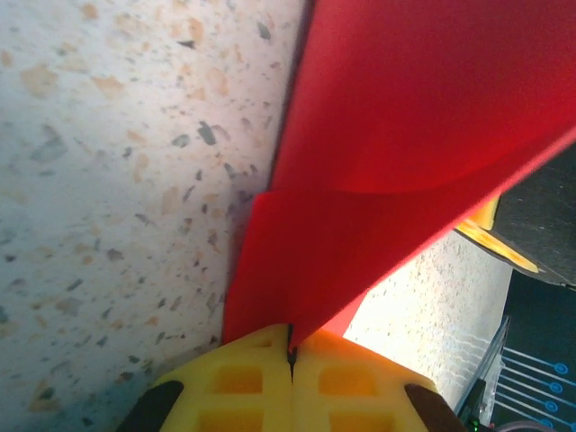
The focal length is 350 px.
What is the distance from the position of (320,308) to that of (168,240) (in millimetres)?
35

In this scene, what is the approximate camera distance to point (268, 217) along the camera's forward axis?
78 mm

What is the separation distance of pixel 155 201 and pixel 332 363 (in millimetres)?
47

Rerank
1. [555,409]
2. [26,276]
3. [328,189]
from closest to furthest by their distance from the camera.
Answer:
[26,276]
[328,189]
[555,409]

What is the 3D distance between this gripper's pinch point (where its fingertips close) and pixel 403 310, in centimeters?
10.4

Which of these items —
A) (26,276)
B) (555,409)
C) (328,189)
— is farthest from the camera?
(555,409)

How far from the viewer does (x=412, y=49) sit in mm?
67

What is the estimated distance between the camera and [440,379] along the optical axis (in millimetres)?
283

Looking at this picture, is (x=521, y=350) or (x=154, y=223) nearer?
(x=154, y=223)

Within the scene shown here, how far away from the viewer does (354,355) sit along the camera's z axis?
0.072 m

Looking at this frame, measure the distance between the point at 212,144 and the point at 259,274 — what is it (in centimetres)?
3.0

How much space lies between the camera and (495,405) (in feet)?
2.156

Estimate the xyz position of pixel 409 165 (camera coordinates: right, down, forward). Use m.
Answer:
(0.024, -0.010, 0.068)

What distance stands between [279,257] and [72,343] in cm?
4.2

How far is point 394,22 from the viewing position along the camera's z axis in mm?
68

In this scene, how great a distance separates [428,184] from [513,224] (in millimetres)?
60

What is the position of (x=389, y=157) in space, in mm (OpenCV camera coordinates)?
(20, -12, 71)

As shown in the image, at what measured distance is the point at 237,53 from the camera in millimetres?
70

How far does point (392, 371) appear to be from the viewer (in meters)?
0.067

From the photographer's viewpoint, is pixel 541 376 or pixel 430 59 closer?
pixel 430 59

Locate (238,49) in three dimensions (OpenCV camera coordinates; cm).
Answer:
(-1.0, -3.4, 7.0)

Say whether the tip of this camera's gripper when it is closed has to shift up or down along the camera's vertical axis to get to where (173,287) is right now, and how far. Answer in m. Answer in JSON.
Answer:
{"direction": "up", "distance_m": 0.020}

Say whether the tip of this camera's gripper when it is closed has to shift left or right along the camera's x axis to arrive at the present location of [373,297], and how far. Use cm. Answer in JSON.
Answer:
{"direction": "right", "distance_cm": 3.5}

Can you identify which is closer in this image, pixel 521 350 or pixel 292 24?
pixel 292 24

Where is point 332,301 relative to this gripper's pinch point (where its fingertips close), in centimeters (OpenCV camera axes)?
(0.8, -1.6, -1.9)

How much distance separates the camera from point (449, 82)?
0.063 meters

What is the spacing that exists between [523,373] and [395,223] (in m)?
0.744
